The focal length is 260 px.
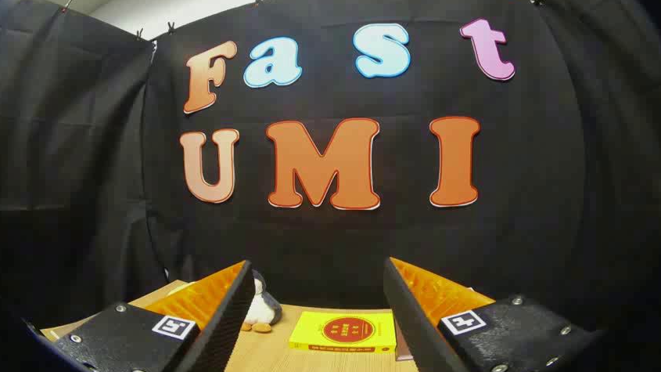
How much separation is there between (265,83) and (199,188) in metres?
0.602

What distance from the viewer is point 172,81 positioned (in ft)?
3.484

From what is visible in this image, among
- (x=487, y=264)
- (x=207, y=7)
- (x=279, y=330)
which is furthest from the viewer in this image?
(x=207, y=7)

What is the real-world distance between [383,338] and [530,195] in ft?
2.441

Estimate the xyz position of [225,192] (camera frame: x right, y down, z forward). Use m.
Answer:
(-0.436, 0.038, 1.012)

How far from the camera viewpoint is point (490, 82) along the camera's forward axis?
0.740 m

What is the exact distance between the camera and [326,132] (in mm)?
884

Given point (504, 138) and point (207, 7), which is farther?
point (207, 7)

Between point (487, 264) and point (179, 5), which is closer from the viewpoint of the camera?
point (487, 264)

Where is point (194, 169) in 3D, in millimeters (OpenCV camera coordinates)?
(-619, -73, 1053)

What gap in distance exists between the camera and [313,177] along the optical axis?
2.954ft

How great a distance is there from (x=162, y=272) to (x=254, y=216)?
78.9 centimetres

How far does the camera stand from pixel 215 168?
1019mm

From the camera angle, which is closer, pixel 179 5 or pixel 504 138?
pixel 504 138

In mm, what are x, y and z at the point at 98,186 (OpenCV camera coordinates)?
(-1170, 48, 906)

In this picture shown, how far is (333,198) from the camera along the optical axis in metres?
0.890

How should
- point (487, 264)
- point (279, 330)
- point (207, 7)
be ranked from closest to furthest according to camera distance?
point (279, 330)
point (487, 264)
point (207, 7)

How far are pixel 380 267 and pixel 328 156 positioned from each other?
1.614 feet

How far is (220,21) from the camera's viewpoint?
0.972 m

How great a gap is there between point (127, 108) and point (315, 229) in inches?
49.62

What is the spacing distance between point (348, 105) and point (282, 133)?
27.2 centimetres

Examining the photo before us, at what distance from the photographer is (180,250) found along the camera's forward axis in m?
1.162

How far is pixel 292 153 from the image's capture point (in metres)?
0.913
